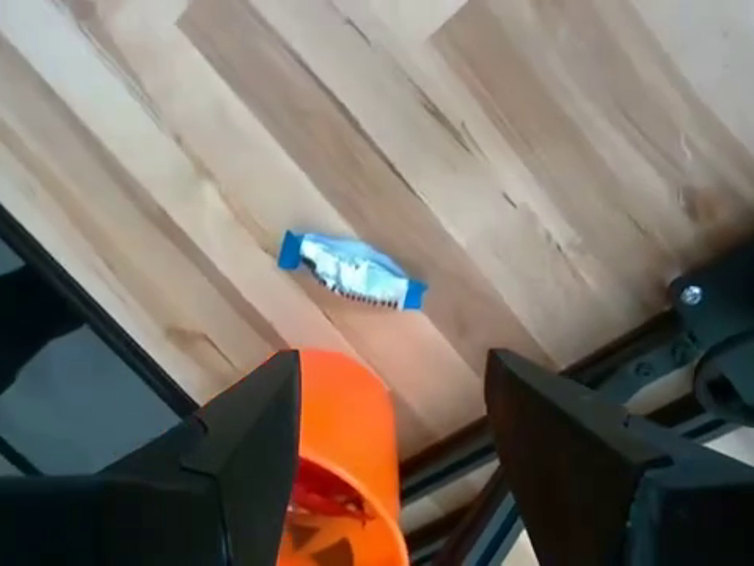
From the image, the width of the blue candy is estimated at 3.5 centimeters.
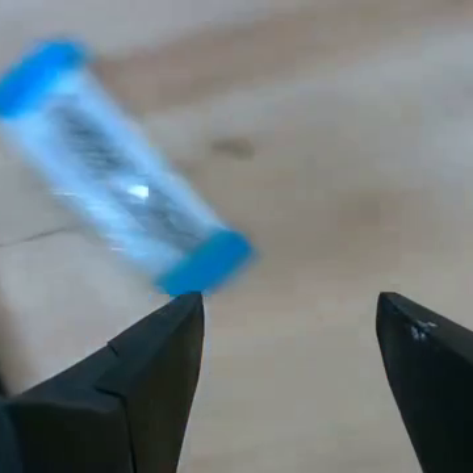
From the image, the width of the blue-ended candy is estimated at 3.6 centimeters.
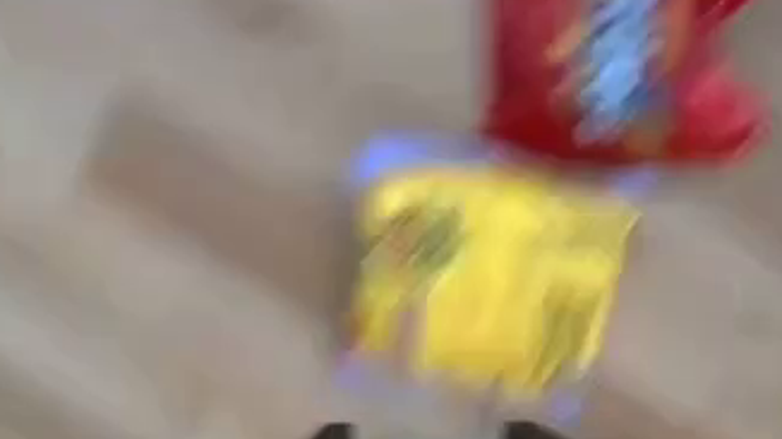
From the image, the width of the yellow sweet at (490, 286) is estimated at 7.5 centimeters.
